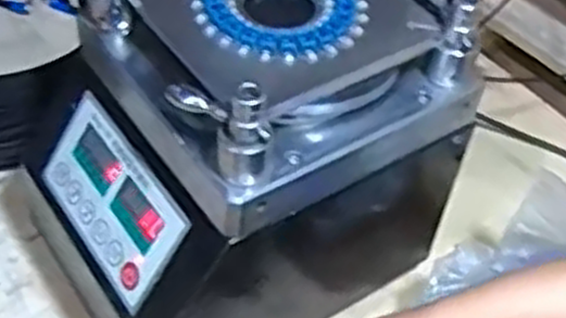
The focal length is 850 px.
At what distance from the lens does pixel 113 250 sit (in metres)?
0.608

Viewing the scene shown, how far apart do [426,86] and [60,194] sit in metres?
0.292

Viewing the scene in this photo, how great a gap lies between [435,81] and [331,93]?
9.2 centimetres

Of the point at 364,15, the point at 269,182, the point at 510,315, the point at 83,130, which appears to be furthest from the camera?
the point at 83,130

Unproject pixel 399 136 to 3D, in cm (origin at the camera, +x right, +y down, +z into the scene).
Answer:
(8.0, -1.6, 59.2)

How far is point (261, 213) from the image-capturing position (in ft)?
1.746

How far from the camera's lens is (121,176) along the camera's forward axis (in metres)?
0.612

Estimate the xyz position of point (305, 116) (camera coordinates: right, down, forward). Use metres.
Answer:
(0.015, -0.028, 0.558)

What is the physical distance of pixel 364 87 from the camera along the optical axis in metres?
0.562

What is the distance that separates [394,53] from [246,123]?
0.420 ft

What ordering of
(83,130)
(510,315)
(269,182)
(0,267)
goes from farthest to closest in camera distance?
(0,267) > (83,130) > (269,182) > (510,315)

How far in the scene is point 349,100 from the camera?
572 mm

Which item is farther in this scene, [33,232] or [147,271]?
[33,232]

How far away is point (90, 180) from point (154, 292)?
0.359 feet

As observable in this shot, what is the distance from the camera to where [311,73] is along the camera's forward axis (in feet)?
1.792

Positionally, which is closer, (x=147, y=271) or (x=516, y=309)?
(x=516, y=309)

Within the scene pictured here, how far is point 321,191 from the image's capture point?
1.856ft

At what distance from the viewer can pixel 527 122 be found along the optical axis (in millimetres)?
942

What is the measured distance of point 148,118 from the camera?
60.2 cm

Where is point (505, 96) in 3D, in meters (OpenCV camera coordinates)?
(0.238, -0.068, 0.928)

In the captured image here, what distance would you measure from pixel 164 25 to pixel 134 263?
0.554 feet

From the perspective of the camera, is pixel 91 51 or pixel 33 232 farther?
pixel 33 232

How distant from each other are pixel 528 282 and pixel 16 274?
511 mm
